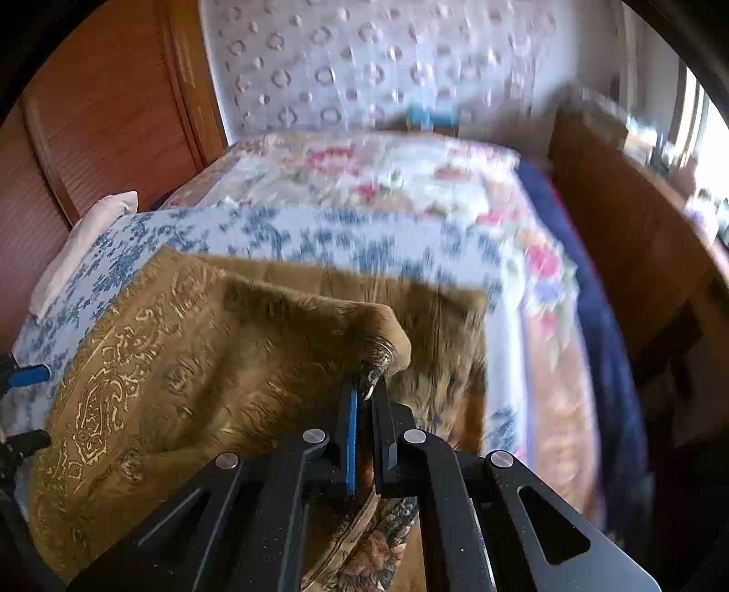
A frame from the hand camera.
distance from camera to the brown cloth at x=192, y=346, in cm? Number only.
17.7
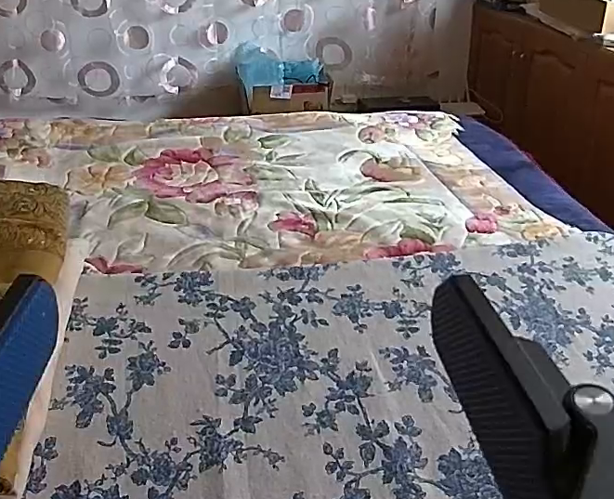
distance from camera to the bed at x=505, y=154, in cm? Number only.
142.6
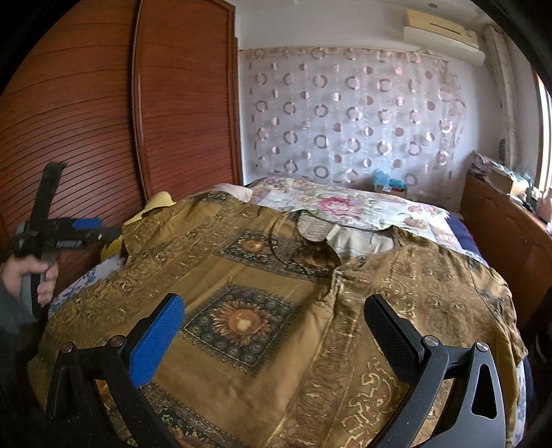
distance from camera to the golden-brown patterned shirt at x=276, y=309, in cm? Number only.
22.3
